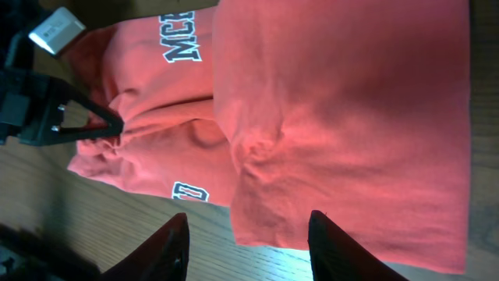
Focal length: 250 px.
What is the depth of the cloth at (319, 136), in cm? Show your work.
Real size ≈ 16.1 cm
Edge pixels: (226, 136), (469, 136)
Apparent size = 469 - 226 = 243 px
Distance from the camera = focal length * real size / apparent size = 250 * 16.1 / 243 = 16.6 cm
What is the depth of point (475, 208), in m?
0.169
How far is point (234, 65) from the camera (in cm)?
19.9
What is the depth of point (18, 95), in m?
0.207
